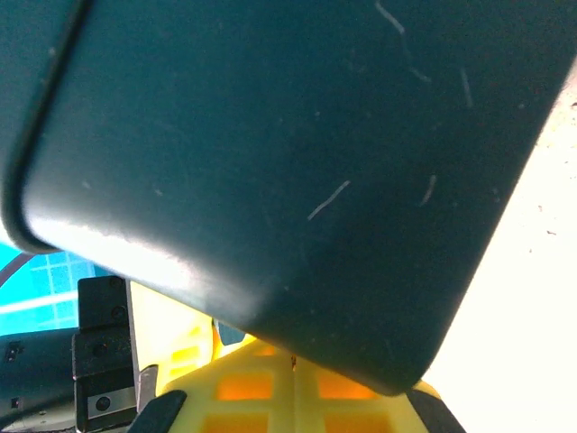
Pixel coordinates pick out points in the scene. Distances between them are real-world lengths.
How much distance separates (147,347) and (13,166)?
3.40 inches

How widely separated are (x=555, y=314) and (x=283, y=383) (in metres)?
0.132

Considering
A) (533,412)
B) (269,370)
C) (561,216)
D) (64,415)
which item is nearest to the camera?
(269,370)

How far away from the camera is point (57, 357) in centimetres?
21.0

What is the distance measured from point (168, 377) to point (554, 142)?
0.547 feet

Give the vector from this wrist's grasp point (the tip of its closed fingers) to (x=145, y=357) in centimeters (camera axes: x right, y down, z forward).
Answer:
(-5.0, 1.2, 2.5)

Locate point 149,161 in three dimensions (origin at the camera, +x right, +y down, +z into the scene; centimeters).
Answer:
(-2.0, -0.8, 4.9)

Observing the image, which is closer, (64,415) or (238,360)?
(238,360)

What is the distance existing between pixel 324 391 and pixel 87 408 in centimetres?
14.4

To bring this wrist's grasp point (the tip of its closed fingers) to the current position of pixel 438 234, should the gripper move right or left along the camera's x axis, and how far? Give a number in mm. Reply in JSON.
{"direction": "right", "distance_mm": 18}

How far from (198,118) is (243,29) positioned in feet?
0.042

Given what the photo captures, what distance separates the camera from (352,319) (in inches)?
2.00

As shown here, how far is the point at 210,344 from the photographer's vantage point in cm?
12.3

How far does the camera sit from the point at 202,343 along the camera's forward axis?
121mm

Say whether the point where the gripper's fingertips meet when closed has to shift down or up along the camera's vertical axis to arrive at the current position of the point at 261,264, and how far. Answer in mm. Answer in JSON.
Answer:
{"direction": "up", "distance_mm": 28}

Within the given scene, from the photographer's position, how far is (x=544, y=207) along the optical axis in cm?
13.9

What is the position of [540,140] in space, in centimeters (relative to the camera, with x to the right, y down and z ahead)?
(9.8, -3.1, 13.7)

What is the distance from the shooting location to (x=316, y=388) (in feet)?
0.209

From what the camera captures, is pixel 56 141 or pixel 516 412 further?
pixel 516 412

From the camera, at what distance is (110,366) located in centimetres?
16.0

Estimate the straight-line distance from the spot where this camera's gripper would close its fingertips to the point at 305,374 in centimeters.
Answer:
2.6

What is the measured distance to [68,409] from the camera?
20.8cm

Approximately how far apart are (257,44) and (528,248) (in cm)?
15.1

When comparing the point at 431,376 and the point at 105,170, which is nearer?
the point at 105,170

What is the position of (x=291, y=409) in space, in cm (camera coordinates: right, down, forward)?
(0.0, 3.1, 5.8)

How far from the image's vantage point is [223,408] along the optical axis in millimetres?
58

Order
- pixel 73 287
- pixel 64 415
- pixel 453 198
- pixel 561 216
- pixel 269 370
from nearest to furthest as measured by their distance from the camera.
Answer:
1. pixel 453 198
2. pixel 269 370
3. pixel 561 216
4. pixel 64 415
5. pixel 73 287
